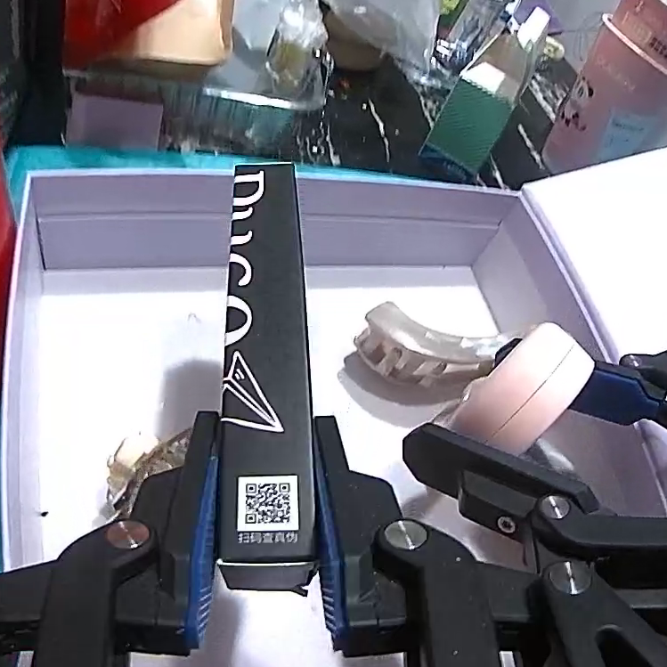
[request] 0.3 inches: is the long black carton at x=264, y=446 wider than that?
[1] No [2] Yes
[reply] [2] Yes
